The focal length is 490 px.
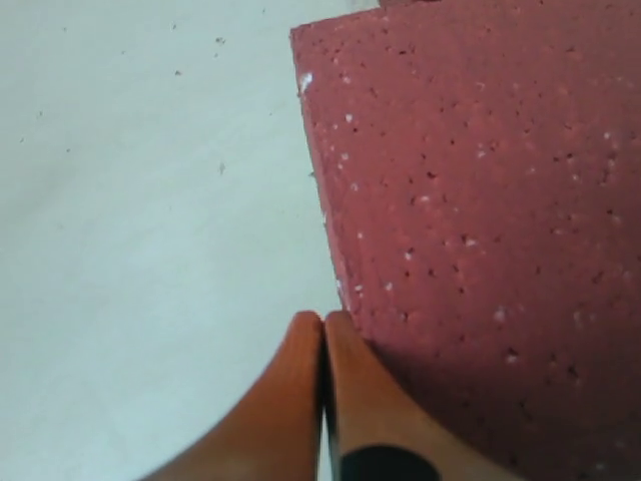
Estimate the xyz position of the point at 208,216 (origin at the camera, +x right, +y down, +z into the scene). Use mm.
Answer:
(-59, -1, 265)

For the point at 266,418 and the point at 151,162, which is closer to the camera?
the point at 266,418

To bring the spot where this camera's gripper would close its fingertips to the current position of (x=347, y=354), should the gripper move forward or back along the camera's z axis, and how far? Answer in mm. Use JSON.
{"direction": "back", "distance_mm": 27}

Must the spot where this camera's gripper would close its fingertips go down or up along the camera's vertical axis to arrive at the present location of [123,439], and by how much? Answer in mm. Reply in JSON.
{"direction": "down", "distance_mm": 70}

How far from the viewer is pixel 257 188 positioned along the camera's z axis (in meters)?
0.269

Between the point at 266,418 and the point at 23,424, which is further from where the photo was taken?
the point at 23,424

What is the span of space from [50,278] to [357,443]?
24.2 centimetres

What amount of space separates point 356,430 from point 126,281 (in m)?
0.214

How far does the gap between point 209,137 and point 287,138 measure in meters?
0.045

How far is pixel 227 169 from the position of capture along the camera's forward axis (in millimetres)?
274

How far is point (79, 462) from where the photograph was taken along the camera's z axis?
228 millimetres

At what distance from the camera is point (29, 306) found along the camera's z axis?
0.255 metres

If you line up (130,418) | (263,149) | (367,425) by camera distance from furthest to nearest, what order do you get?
1. (263,149)
2. (130,418)
3. (367,425)

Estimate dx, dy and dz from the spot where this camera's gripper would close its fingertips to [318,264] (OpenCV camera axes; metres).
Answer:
(-0.002, -0.008, 0.132)

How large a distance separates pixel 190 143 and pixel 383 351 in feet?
0.694

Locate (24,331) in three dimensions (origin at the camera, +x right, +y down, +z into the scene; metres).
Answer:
(-0.148, 0.057, 0.251)

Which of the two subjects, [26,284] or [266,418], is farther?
[26,284]

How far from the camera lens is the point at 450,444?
6.5 centimetres

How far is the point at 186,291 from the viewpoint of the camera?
0.824 feet

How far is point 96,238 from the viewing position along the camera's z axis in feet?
0.871

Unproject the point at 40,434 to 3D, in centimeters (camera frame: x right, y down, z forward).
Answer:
(-13.1, 10.1, 23.3)

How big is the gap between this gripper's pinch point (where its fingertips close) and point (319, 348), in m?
0.024

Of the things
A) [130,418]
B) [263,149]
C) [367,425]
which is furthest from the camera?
[263,149]

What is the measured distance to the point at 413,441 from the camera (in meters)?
0.066

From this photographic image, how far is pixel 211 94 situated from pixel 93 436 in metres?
0.189

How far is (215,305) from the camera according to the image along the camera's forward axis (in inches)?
9.75

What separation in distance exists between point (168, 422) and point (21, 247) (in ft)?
0.413
